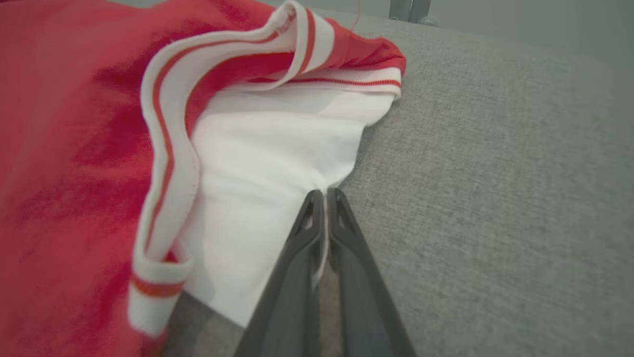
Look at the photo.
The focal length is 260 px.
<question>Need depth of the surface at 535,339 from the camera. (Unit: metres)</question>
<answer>~0.067 metres</answer>
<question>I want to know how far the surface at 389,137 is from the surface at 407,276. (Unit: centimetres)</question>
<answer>~5.8 centimetres</answer>
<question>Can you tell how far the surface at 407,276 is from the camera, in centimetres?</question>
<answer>~7.8 centimetres</answer>
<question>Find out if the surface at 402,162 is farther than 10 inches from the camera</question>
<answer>no</answer>
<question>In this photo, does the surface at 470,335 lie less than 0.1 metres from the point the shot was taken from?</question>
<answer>yes</answer>
